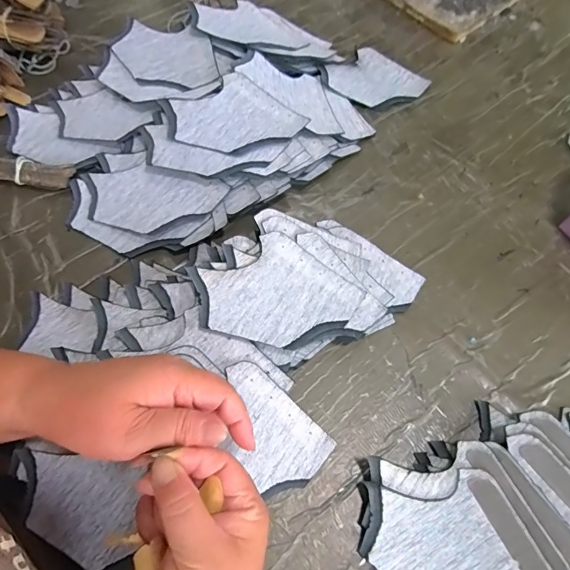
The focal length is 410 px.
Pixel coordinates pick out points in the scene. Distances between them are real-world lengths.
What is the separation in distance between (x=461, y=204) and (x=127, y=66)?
397mm

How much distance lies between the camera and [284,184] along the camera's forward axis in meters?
0.42

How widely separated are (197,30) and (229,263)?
296 millimetres

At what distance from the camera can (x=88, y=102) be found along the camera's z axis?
1.499 ft

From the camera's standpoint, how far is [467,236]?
16.85 inches

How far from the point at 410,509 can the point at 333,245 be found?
228mm

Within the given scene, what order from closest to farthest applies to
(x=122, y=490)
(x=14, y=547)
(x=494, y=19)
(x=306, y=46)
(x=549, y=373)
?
(x=14, y=547)
(x=122, y=490)
(x=549, y=373)
(x=306, y=46)
(x=494, y=19)

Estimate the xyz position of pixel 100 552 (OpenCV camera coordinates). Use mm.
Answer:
(-129, 188, 290)

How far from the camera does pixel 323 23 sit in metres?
0.56

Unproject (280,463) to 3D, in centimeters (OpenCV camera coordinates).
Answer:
(-0.4, 13.9, 32.4)

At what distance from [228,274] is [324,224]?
0.12 m

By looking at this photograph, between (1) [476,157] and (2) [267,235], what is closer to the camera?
(2) [267,235]

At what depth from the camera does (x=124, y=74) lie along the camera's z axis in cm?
45.9

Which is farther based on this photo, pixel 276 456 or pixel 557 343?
pixel 557 343

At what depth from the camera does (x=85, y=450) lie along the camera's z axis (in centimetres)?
23.6

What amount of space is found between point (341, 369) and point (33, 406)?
23.2cm

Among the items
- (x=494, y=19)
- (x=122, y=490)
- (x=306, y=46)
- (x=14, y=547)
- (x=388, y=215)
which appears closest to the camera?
(x=14, y=547)

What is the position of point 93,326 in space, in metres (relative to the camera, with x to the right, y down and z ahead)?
(-0.166, 0.036, 0.358)

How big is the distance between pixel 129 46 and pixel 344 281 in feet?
1.21

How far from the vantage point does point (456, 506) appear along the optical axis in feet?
1.01

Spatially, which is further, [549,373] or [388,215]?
[388,215]

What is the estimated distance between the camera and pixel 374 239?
0.42 meters

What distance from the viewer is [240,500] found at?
0.807 feet
